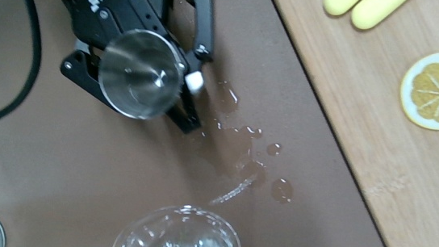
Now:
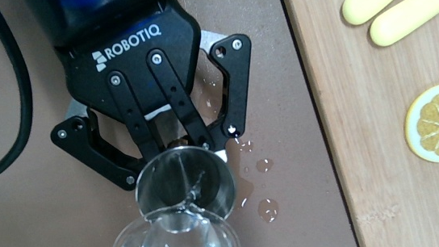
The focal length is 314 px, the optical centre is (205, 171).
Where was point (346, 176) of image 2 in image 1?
[348, 150]
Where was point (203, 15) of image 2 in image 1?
hidden
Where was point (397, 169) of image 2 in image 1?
[399, 141]
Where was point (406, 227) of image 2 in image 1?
[418, 198]
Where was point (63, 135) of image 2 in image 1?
moved
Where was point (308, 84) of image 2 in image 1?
[306, 73]
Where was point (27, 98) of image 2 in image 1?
moved
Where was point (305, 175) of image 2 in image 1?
[313, 155]
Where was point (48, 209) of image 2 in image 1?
[99, 198]
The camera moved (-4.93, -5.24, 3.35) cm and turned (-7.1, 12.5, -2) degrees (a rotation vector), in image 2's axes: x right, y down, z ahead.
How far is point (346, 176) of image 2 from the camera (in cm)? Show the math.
Same point in image 1: (348, 150)
Lens distortion: small
With the camera's turn undone = (348, 150) rotated by (7.1, -12.5, 2) degrees = (274, 117)
Disparity in x = 274 - 346 = -72 px
Pixels from centre = 274 - 205 = 69 px
Depth = (focal length * move right - pixels from centre * move ahead) / disparity = (314 * (-4.93) - 69 * 3.35) / (-72) = (-1548.02 - 231.15) / (-72) = -1779.17 / (-72) = 24.7 cm
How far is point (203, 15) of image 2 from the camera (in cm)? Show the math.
Same point in image 1: hidden, so can't triangulate
Depth by eye: about 24.5 cm
